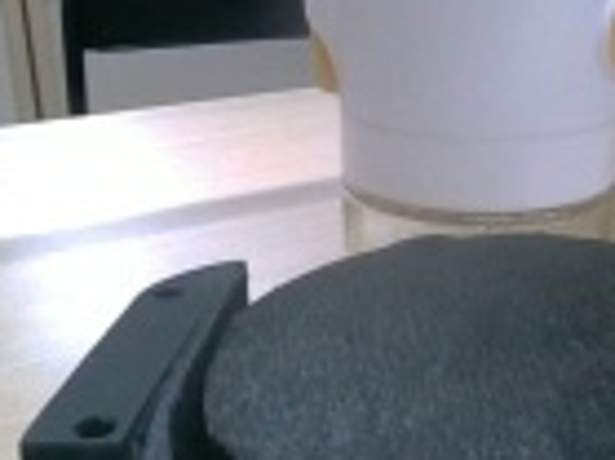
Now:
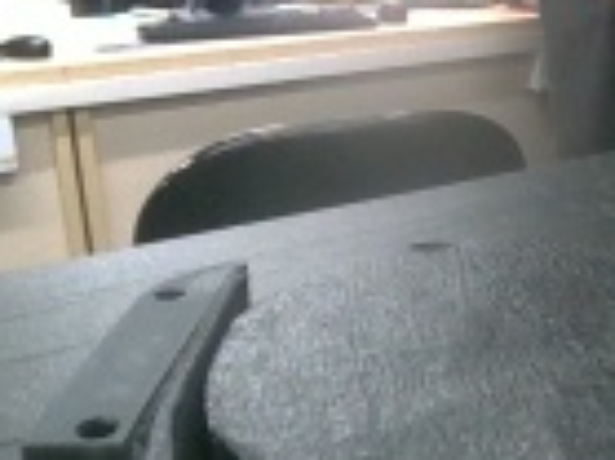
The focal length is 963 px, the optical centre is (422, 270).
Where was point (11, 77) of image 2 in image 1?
out of view
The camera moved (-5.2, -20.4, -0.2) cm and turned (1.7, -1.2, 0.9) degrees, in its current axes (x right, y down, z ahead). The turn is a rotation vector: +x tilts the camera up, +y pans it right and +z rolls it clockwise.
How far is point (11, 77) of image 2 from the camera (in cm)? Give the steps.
Same point in image 1: out of view, so can't triangulate
Depth ≈ 141.7 cm
